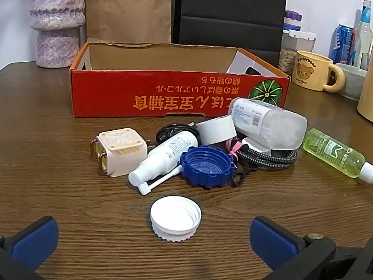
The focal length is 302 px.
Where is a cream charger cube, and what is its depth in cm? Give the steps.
Position in the image: (120, 152)
Edge pixels: (115, 129), (124, 175)
Apparent size = √((124 − 115)² + (175 − 129)²) = 47 px
Physical size ≈ 4.9 cm
Depth = focal length × physical size ÷ apparent size = 302 × 4.9 ÷ 47 = 31.5 cm
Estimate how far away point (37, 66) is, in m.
0.683
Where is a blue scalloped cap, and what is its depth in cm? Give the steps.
Position in the image: (205, 166)
Edge pixels: (181, 169), (234, 164)
Apparent size = √((234 − 181)² + (169 − 164)²) = 53 px
Physical size ≈ 5.4 cm
Depth = focal length × physical size ÷ apparent size = 302 × 5.4 ÷ 53 = 30.8 cm
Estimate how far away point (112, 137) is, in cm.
30.6
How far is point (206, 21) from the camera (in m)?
0.633
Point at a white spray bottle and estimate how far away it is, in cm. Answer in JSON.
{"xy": [162, 156], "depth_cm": 29.4}
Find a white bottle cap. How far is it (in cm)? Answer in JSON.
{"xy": [176, 218], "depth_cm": 22.9}
